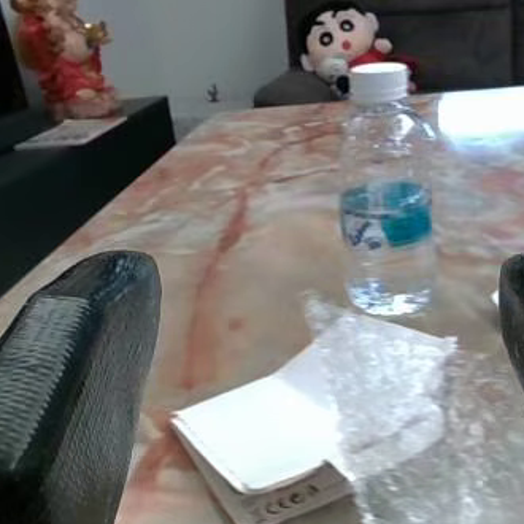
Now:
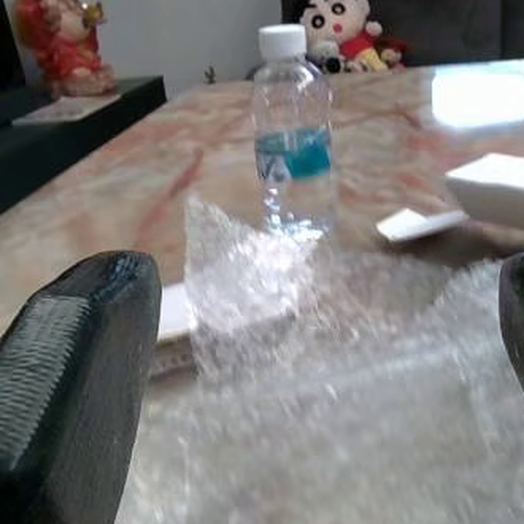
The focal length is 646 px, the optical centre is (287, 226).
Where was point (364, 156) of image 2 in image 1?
[435, 202]
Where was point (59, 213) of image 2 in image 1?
hidden
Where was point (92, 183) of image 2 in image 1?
[126, 232]
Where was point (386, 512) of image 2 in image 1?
out of view
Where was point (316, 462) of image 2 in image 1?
out of view
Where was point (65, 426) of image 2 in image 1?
on the gripper
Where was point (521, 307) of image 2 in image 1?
on the gripper
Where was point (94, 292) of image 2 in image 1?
on the gripper
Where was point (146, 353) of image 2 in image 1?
on the gripper
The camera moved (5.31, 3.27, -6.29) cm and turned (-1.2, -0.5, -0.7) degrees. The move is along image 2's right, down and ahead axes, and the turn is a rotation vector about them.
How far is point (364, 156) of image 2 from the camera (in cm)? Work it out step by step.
In image 1: (435, 202)
Lens distortion: small
With the camera's turn undone = (435, 202) rotated by (1.2, 0.5, 0.7) degrees = (441, 190)
Disparity in x = 441 - 364 = 77 px
Pixels from centre = 441 - 287 = 154 px
Depth = (focal length × move right - pixels from centre × move ahead) / disparity = (646 × 5.31 - 154 × (-6.29)) / 77 = (3430.26 - (-968.66)) / 77 = 4398.92 / 77 = 57.1 cm
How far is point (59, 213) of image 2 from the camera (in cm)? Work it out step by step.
In image 1: hidden, so can't triangulate
Depth ≈ 53.0 cm
